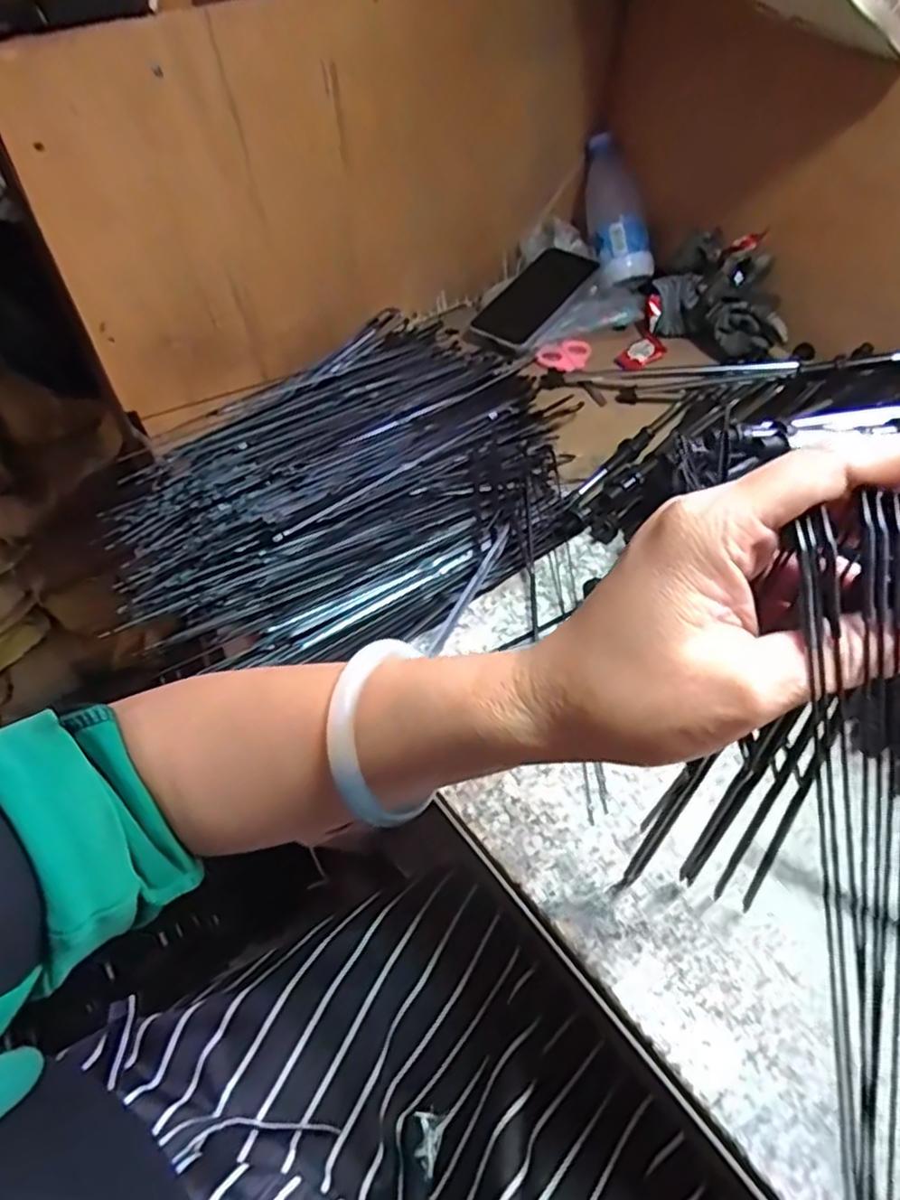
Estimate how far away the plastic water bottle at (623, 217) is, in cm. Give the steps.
Endpoints: (597, 134), (628, 282)
Actual size ≈ 17.0 cm
Apparent size = sqrt((628 - 597)^2 + (282 - 134)^2) = 151 px
Focal length ≈ 680 px
Distance = focal length * actual size / apparent size = 680 * 17.0 / 151 = 76.6 cm
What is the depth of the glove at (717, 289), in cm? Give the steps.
Endpoints: (648, 327), (786, 327)
Actual size ≈ 14.1 cm
Apparent size = 786 - 648 = 138 px
Distance = focal length * actual size / apparent size = 680 * 14.1 / 138 = 69.5 cm
